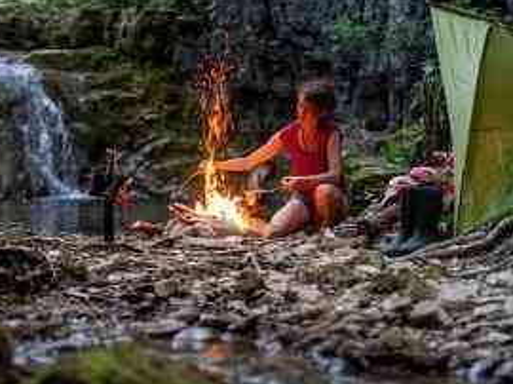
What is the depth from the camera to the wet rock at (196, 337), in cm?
527.7
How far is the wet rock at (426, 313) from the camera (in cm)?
528.1
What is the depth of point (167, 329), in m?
5.406
